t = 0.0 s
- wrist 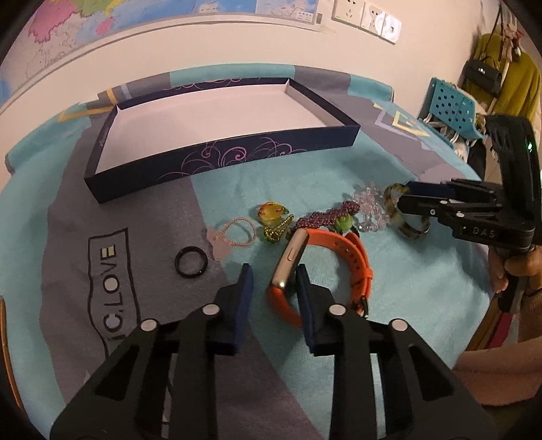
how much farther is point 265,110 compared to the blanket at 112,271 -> 15.9 centimeters
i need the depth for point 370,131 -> 28.3 centimeters
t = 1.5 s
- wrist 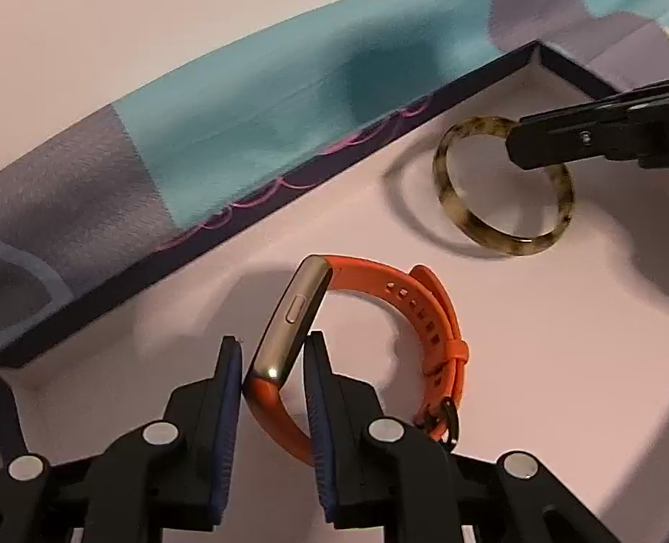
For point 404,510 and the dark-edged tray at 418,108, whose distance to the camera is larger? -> the dark-edged tray at 418,108
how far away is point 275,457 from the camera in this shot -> 13.2 centimeters
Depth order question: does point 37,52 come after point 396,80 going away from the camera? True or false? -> false
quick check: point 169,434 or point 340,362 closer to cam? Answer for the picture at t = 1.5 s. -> point 169,434
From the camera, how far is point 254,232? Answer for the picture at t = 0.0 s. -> 14.8 centimeters
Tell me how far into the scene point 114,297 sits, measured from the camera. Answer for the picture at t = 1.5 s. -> 14.0 centimeters
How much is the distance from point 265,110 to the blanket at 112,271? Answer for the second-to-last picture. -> 27.0 centimeters
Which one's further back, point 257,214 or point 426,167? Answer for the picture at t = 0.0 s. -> point 426,167
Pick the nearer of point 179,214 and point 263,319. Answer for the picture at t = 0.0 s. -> point 263,319
